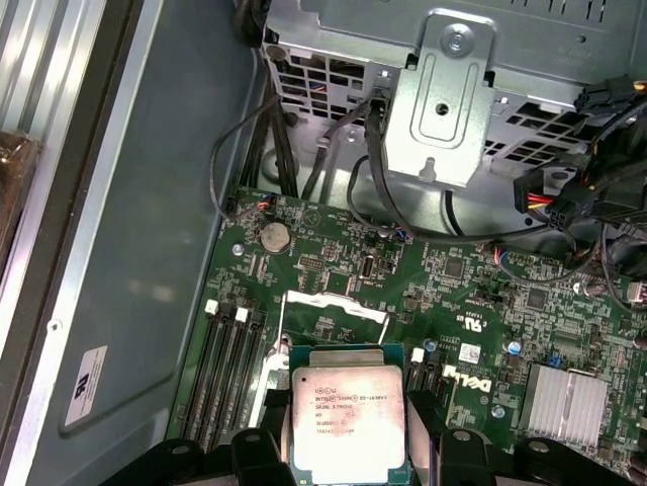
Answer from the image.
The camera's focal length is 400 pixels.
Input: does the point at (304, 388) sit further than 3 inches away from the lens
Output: Yes.
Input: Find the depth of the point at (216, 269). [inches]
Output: Approx. 10.9 inches.
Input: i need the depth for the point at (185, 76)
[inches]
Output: Approx. 7.0 inches.
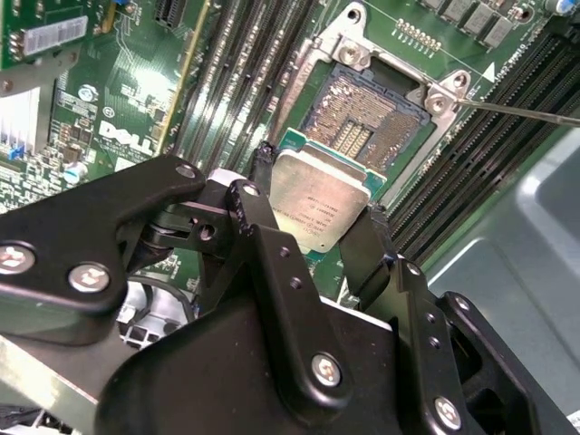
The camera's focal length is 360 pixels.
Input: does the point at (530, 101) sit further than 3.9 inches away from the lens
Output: Yes.
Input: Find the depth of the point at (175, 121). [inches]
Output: Approx. 6.6 inches.
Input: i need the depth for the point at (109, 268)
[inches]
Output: Approx. 2.6 inches.
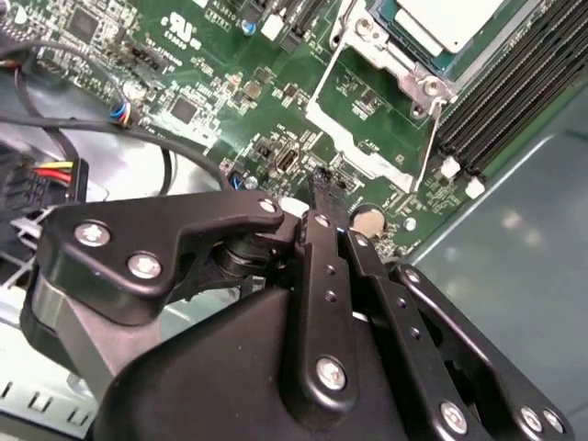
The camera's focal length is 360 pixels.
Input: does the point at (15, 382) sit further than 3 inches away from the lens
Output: Yes.
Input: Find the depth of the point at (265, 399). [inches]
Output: Approx. 2.4 inches.
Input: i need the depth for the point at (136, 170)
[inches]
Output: Approx. 8.6 inches.
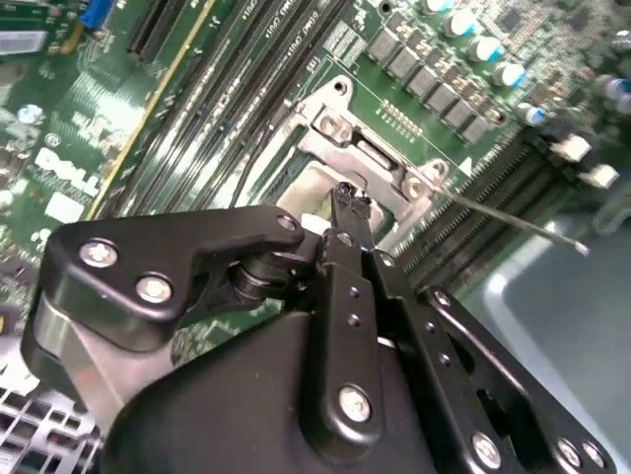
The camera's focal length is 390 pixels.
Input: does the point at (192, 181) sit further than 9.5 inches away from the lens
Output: No.
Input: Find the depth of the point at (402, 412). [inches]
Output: Approx. 3.0 inches.
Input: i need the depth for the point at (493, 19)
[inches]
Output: Approx. 5.7 inches.
